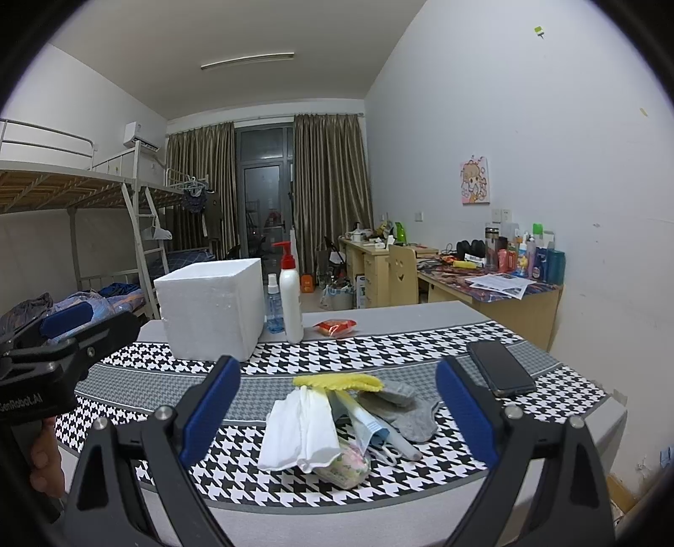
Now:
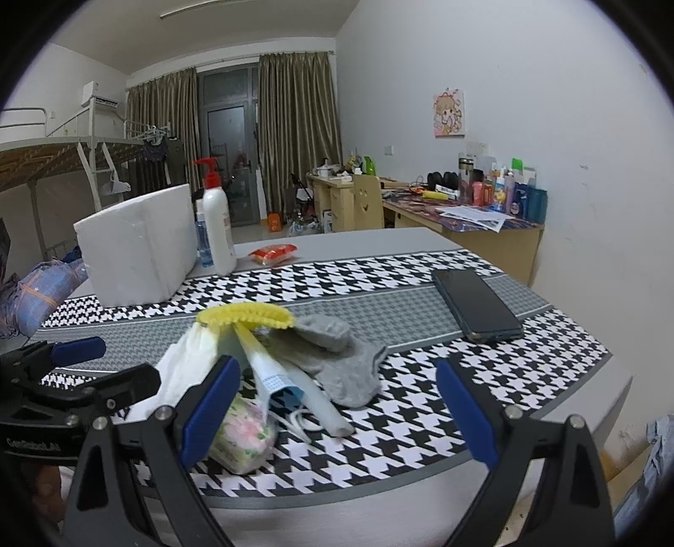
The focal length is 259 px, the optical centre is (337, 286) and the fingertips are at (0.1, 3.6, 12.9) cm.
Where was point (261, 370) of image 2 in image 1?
[364, 418]
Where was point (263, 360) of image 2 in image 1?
[363, 412]
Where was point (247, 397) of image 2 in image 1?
[344, 438]
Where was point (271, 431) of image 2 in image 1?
[367, 459]
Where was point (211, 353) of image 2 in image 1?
[327, 408]
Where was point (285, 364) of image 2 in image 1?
[373, 415]
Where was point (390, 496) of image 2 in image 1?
[448, 494]
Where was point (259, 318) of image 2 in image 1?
[362, 384]
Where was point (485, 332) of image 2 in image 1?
[507, 388]
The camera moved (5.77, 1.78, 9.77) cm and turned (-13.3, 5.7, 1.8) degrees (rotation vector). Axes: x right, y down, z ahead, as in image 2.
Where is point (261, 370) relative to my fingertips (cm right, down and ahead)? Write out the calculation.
Same point in image 1: (364, 418)
Lens distortion: too large to triangulate
Estimated depth ≈ 16.7 cm
Right of the camera ≈ -5.2 cm
Down from the camera ≈ 5.8 cm
From the fingertips = (right, down, depth) - fingertips = (-5.2, 5.8, 16.7) - (0.1, 3.6, 12.9) = (-5.3, 2.2, 3.8) cm
Between the fingers? no
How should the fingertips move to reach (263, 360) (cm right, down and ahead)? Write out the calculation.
Same point in image 1: (363, 412)
Lens distortion: too large to triangulate
Estimated depth ≈ 17.5 cm
Right of the camera ≈ -5.3 cm
Down from the camera ≈ 5.3 cm
From the fingertips = (right, down, depth) - fingertips = (-5.3, 5.3, 17.5) - (0.1, 3.6, 12.9) = (-5.4, 1.7, 4.6) cm
Between the fingers? no
